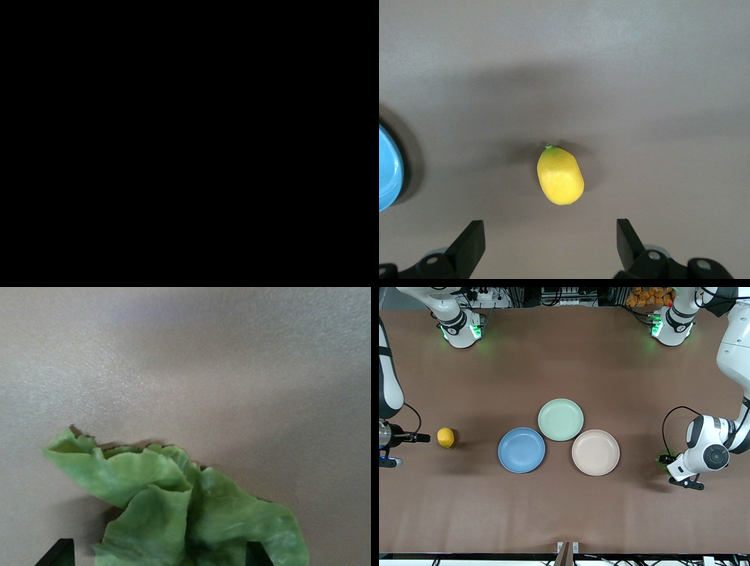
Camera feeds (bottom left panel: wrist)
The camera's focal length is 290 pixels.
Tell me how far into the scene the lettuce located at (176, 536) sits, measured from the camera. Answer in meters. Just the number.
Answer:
0.135
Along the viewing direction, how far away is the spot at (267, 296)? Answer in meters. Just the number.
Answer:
0.124
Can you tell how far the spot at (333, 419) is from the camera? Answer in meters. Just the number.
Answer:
0.135
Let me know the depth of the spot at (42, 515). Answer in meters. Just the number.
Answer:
0.149
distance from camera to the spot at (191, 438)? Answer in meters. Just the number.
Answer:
0.138
